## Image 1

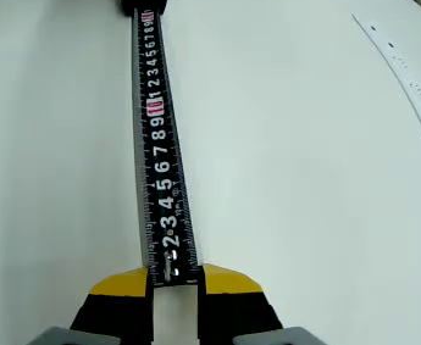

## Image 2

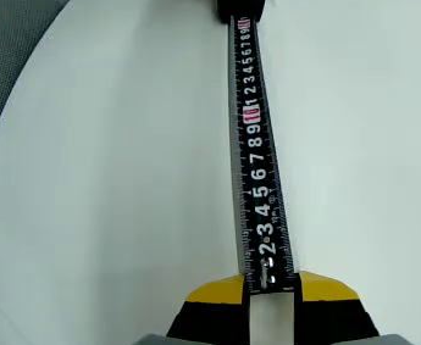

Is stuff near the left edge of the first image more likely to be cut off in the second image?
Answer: no
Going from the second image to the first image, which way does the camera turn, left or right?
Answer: right
